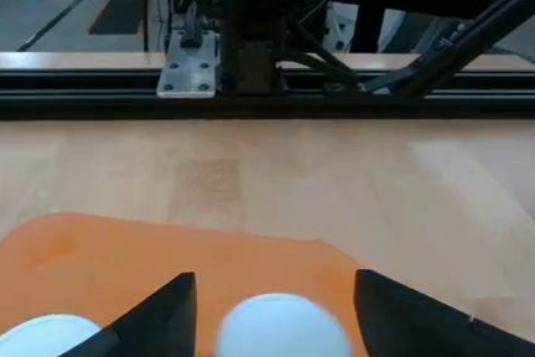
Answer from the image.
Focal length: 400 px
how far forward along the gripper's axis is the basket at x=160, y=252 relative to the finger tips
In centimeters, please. 11.2cm
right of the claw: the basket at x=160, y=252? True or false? false
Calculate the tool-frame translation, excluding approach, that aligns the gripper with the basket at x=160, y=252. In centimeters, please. left: 5.4cm / down: 4.4cm
